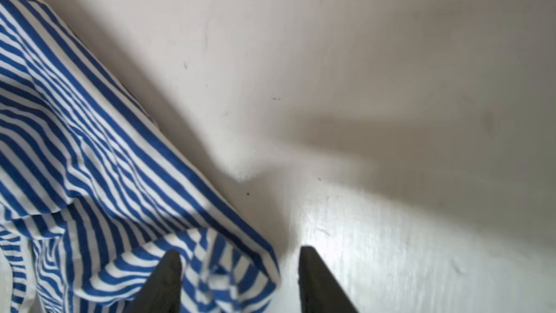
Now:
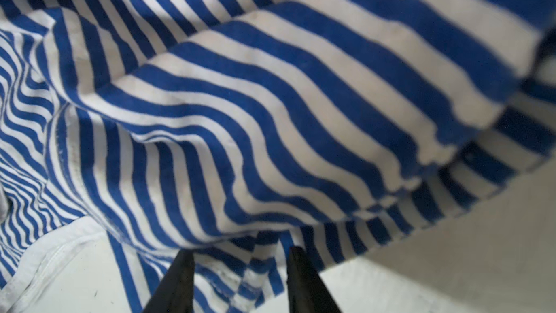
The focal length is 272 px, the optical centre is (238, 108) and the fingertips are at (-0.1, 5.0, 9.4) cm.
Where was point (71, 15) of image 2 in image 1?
[72, 226]
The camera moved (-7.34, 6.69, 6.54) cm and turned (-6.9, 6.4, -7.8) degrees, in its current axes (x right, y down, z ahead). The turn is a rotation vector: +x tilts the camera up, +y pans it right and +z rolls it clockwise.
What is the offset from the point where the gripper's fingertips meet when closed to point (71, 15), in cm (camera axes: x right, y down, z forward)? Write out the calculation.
In image 1: (72, 226)
Lens distortion: small, but non-square pixels can throw off triangulation
Depth ≈ 10.0 cm
Right of the camera ≈ -6.2 cm
Down from the camera ≈ -3.2 cm
Offset = (right, down, depth) - fingertips = (-6.2, -3.2, 10.0) - (-0.1, 5.0, 9.4) = (-6.1, -8.2, 0.6) cm
Between the fingers? no
